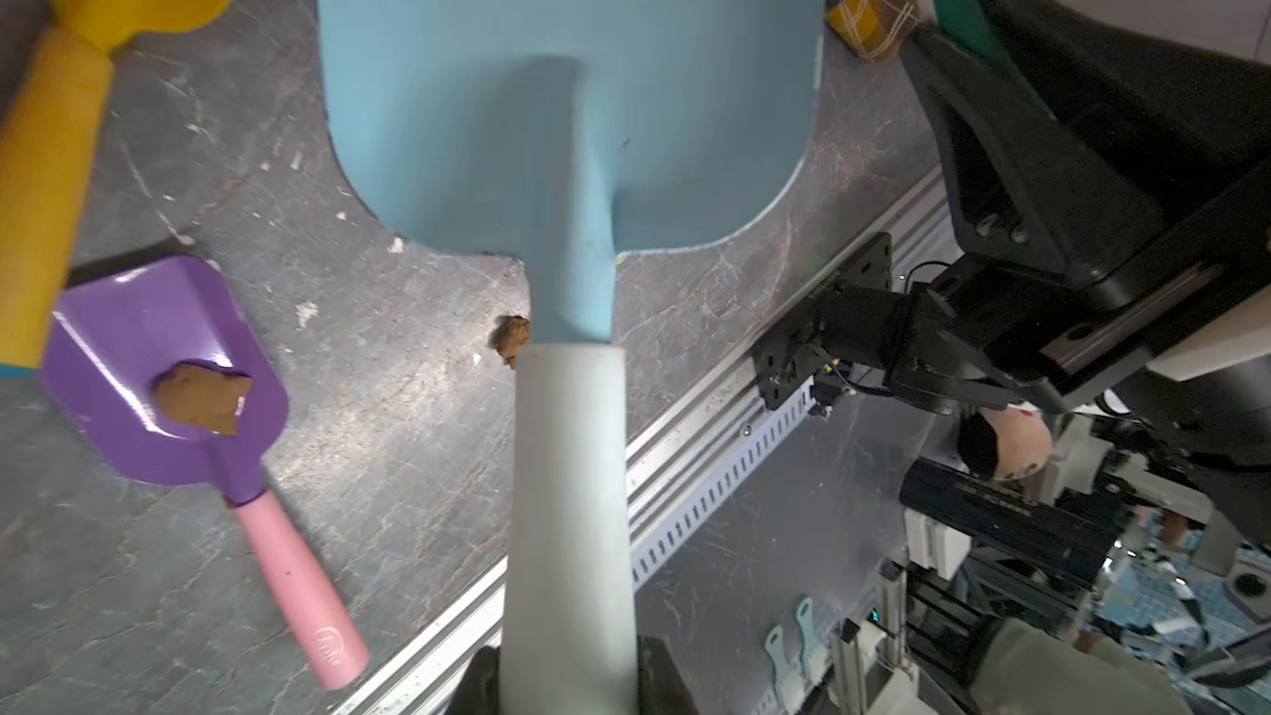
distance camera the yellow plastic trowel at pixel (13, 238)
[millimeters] Around 148 mm.
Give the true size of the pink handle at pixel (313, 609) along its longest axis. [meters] About 0.096 m, I think.
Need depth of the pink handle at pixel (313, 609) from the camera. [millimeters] 236 mm or so.
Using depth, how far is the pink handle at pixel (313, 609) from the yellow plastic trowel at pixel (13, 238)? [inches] Around 6.7 in.
